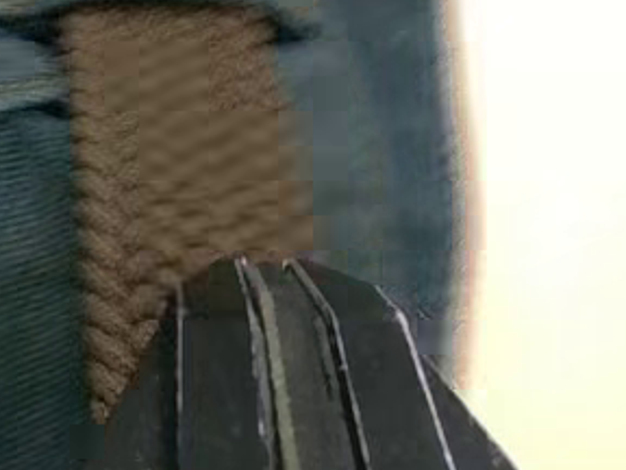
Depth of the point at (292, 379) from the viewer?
0.068 m.
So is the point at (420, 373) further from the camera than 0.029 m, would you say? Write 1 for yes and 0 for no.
1
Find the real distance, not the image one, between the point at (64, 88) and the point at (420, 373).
0.062 m.
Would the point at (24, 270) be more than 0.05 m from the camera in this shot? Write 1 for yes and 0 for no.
1
